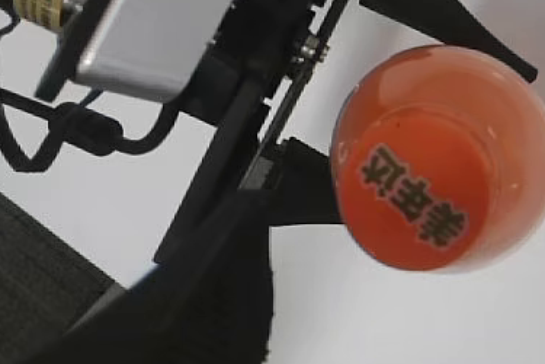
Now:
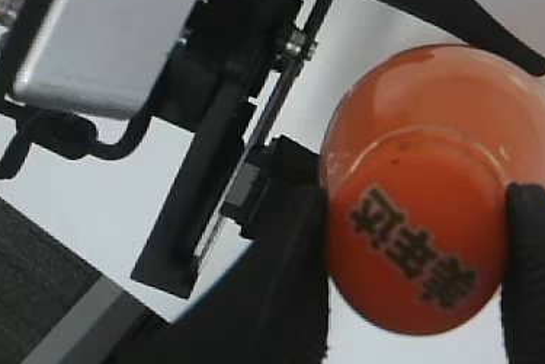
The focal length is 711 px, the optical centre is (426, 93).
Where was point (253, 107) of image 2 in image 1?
[268, 108]
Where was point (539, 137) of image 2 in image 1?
[524, 125]
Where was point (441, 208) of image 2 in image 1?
[439, 165]
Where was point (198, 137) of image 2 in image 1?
[221, 129]
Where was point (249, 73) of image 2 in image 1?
[268, 72]
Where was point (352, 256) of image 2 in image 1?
[364, 205]
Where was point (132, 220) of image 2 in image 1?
[143, 227]
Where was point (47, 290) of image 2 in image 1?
[41, 316]
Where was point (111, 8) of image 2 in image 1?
[161, 3]
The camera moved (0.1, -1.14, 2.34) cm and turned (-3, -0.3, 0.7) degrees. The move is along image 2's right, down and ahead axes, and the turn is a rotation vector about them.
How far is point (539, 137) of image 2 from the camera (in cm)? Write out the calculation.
In image 1: (524, 125)
Lens distortion: small
Corrected for the turn = (524, 125) rotated by (3, 0.3, -0.7) degrees = (528, 87)
Shift in y = 87 - 137 = -50 px
Pixels from centre = 87 - 93 = -6 px
Depth = (focal length * move down - pixels from centre * move ahead) / shift = (711 * (-1.14) - (-6) * 2.34) / (-50) = (-810.54 - (-14.04)) / (-50) = -796.5 / (-50) = 15.9 cm
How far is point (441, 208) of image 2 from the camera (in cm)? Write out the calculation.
In image 1: (439, 165)
Lens distortion: small
Corrected for the turn = (439, 165) rotated by (3, 0.3, -0.7) degrees = (443, 127)
Shift in y = 127 - 208 = -81 px
Pixels from centre = 127 - 93 = 34 px
Depth = (focal length * move down - pixels from centre * move ahead) / shift = (711 * (-1.14) - 34 * 2.34) / (-81) = (-810.54 - 79.56) / (-81) = -890.1 / (-81) = 11.0 cm
